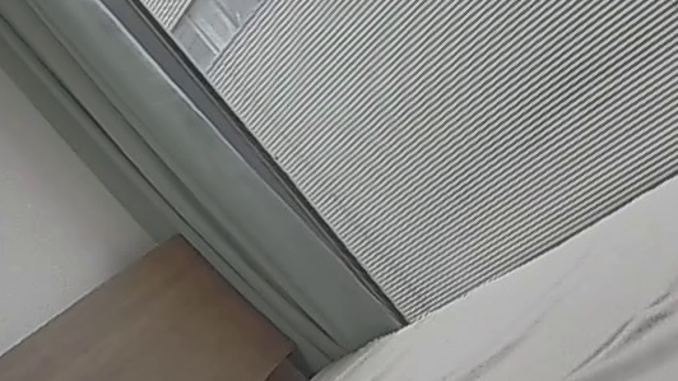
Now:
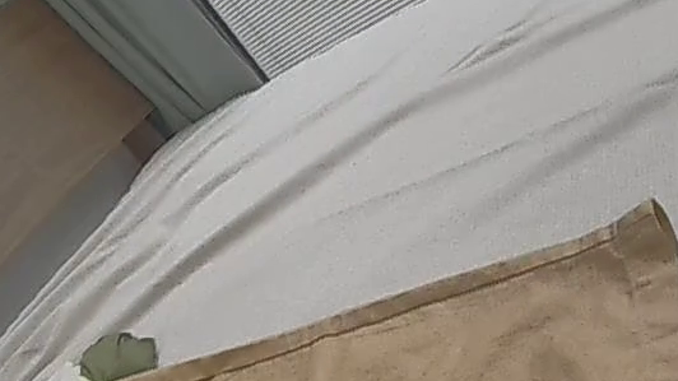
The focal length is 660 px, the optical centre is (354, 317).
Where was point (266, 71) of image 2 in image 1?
[404, 313]
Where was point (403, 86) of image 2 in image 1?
[555, 358]
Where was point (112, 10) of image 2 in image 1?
[257, 258]
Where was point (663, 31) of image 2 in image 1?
out of view
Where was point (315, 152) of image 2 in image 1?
out of view
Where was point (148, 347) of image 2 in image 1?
out of view
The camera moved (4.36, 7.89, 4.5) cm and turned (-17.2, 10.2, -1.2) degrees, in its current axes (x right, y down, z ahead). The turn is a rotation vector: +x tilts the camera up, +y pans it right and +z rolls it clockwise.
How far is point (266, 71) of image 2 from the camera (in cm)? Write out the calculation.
In image 1: (404, 313)
Lens distortion: too large to triangulate
Estimated depth ≈ 139.5 cm
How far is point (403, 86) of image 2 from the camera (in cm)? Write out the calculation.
In image 1: (555, 358)
Lens distortion: too large to triangulate
Estimated depth ≈ 70.2 cm
